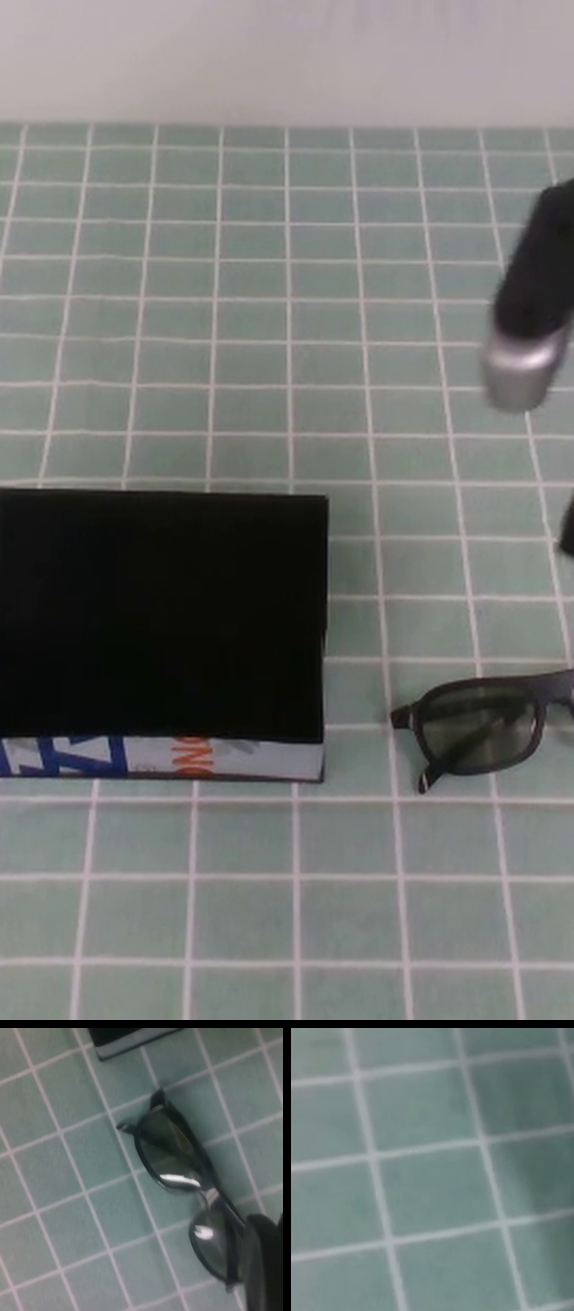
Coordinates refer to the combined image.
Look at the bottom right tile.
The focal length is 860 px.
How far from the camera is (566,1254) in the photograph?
1.149 ft

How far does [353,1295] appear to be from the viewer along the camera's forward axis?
0.34m

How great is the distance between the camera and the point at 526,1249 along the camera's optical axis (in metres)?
0.35

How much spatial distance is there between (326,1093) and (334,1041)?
0.087 feet

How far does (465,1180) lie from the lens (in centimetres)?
36.3

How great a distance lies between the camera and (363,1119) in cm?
37.3

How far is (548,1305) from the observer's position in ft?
1.11

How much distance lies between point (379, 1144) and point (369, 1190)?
0.072ft

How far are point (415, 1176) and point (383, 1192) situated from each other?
0.049 feet

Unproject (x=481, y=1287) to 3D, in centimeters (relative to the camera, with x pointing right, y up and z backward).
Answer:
(1.9, -4.7, -34.1)

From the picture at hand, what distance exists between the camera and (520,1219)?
35.6 centimetres

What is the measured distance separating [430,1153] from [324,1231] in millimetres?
56

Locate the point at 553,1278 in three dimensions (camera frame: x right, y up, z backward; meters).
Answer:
(0.049, -0.044, -0.345)

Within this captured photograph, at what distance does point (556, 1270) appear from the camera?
0.35 metres

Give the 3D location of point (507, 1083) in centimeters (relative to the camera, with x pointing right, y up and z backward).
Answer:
(3.3, 3.8, -38.6)

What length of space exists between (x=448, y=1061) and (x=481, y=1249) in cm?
9.0

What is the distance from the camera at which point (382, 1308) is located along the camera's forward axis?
0.33m
